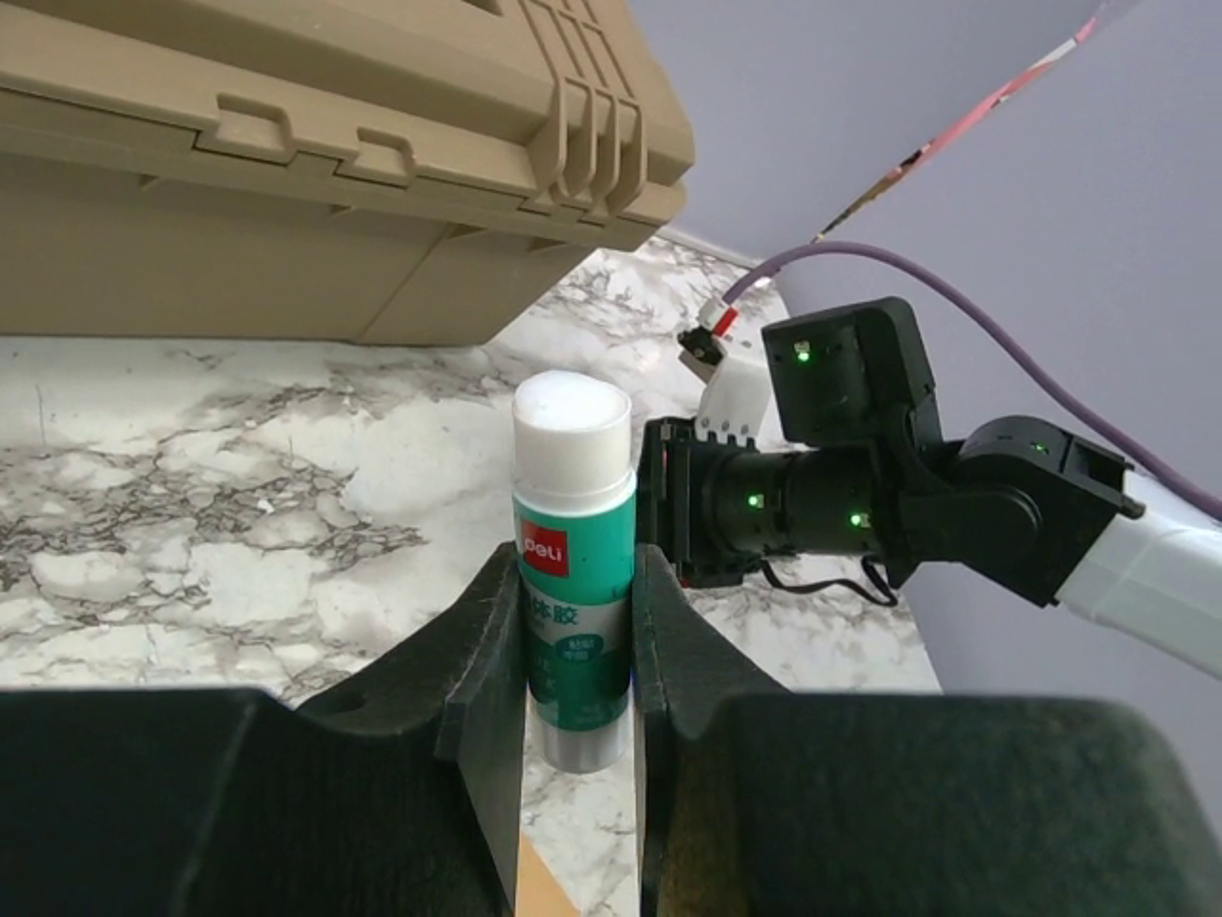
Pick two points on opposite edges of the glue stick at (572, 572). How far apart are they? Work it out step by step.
True size ≈ 1.8 cm
Opposite edges: (522, 572), (632, 572)
Size in pixels = 632 - 522 = 110 px
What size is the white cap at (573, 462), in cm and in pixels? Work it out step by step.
True size ≈ 2.0 cm
Opposite edges: (573, 373), (573, 512)
Size in pixels = 512 - 373 = 139 px
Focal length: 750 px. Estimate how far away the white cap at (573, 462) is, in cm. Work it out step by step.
Depth = focal length × true size / size in pixels = 750 × 2.0 / 139 = 10.8 cm
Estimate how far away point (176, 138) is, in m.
0.235
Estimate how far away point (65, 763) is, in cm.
3.2
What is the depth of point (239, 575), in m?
0.361
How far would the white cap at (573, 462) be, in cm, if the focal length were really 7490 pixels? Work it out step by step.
Depth = focal length × true size / size in pixels = 7490 × 2.0 / 139 = 107.8 cm
